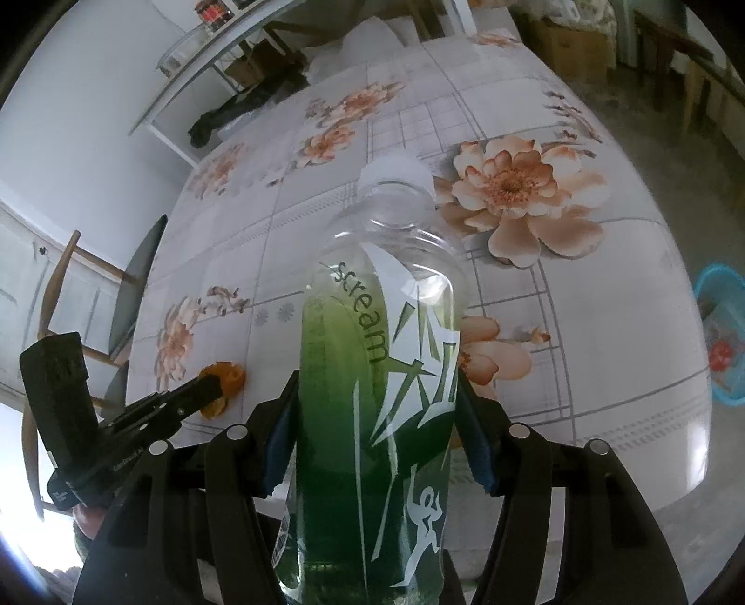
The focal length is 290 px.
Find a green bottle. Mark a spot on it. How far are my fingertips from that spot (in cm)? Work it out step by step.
Where the fingertips would meet: at (382, 386), depth: about 12.9 cm
Green bottle: at (363, 524), depth: about 6.9 cm
Forward = object depth - fingertip depth = 6.9 - 12.9 = -6.0 cm
Right of the fingertips: about -0.6 cm
Down from the fingertips: about 2.9 cm
Distance = sqrt(forward^2 + right^2 + down^2) = sqrt((-6.0)^2 + (-0.6)^2 + 2.9^2) = 6.7 cm
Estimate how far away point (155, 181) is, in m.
1.150
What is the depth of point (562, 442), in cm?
10.0
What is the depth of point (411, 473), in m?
0.077
